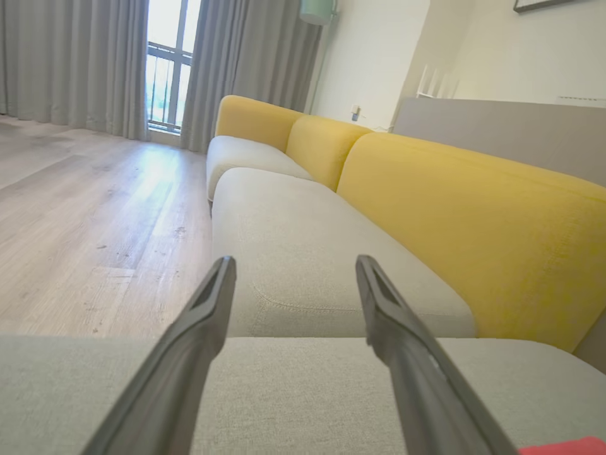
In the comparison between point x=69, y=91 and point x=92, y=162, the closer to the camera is point x=92, y=162.
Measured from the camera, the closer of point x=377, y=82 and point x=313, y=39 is point x=377, y=82.
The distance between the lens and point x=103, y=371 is twenty-nine centimetres.
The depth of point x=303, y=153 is two hundred twenty-three centimetres.
